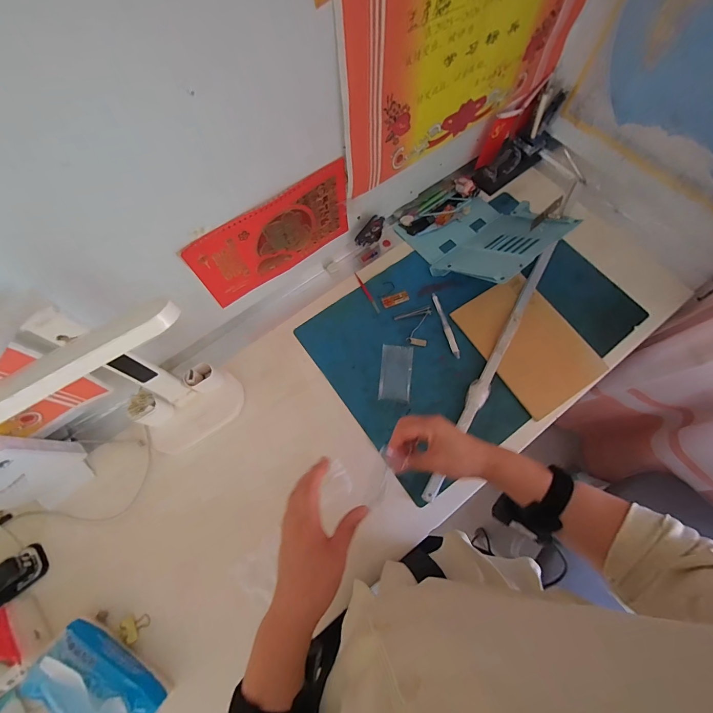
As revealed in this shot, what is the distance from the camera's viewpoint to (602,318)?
63.9 centimetres

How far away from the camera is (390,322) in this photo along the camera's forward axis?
0.657 metres

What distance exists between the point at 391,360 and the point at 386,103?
390 mm

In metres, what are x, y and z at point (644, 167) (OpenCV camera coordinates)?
(0.548, -0.360, 0.648)

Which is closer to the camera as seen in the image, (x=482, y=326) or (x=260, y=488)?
(x=260, y=488)

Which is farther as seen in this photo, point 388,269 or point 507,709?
point 388,269

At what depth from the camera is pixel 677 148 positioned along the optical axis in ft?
1.930

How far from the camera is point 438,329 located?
0.644 m

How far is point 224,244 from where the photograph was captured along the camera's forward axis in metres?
0.492

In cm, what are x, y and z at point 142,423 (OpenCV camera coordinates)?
(-35.3, 11.1, 56.4)

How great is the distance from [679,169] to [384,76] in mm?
563

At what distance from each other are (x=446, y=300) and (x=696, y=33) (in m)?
0.534

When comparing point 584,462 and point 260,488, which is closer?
point 260,488

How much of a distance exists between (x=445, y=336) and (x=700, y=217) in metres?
0.511

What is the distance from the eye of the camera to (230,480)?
56.8 cm

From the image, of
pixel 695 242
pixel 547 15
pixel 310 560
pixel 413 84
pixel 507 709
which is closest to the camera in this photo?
pixel 507 709

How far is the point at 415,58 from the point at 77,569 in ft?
2.928

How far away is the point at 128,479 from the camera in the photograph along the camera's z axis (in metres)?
0.600

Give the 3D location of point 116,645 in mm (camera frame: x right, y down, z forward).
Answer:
(-330, 397, 469)

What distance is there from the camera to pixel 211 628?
50.3 centimetres

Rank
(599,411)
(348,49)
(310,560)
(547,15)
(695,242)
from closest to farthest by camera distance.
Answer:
(310,560), (348,49), (547,15), (695,242), (599,411)

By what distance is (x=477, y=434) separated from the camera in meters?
0.590

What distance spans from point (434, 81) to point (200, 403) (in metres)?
0.624
